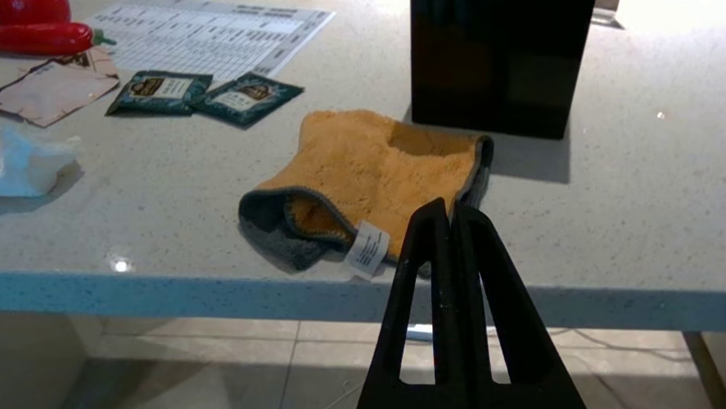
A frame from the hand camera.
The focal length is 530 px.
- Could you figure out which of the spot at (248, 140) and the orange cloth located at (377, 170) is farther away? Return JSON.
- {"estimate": "spot at (248, 140)"}
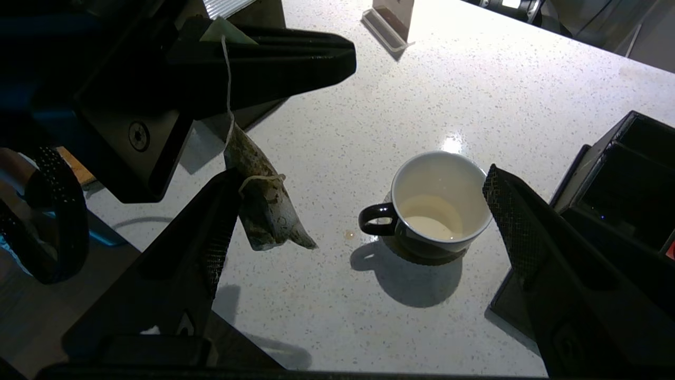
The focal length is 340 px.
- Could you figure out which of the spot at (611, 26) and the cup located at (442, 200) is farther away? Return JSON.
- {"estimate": "spot at (611, 26)"}
